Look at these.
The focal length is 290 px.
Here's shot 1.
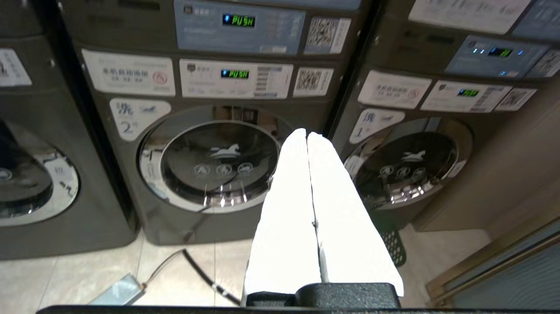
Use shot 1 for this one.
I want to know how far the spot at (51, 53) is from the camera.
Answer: 64.1 centimetres
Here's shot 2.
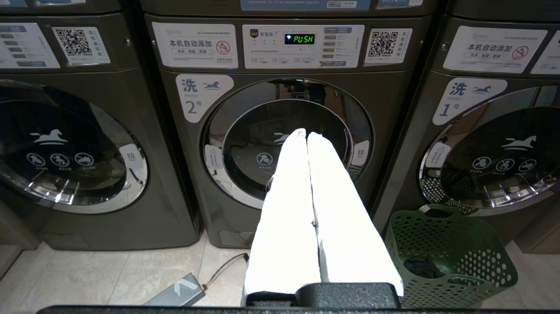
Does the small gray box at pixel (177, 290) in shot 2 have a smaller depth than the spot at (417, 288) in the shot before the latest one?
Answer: yes
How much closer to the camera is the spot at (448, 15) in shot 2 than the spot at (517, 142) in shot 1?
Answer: 43.8 centimetres
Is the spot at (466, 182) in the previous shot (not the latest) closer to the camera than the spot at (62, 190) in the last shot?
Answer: no
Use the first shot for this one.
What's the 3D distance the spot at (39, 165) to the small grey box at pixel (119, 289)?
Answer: 58.9 centimetres
